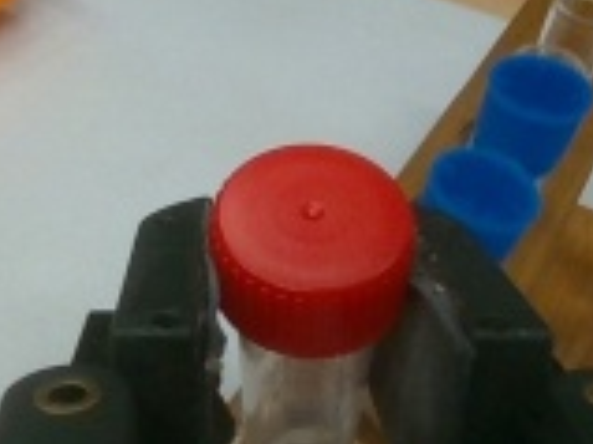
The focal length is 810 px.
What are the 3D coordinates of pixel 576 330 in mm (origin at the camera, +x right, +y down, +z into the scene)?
(79, 31, 241)

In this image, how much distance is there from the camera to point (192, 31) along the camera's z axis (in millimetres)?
364

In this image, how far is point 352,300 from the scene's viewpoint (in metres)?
0.068

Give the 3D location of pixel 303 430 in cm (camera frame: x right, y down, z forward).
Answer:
(0.1, 2.3, 9.1)

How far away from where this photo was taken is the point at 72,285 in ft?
0.842

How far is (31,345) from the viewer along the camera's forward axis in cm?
23.8

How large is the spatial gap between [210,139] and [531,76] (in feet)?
0.628

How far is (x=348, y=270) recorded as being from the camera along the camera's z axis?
2.63 inches

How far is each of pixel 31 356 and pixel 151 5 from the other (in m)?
0.201

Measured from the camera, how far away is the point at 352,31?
0.372 meters

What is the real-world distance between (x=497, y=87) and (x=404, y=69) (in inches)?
8.89

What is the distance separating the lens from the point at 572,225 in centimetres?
27.0

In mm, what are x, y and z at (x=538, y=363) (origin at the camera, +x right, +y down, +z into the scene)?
(21, 13, 75)

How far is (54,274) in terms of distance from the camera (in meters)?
0.258

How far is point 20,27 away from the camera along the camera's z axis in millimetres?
358
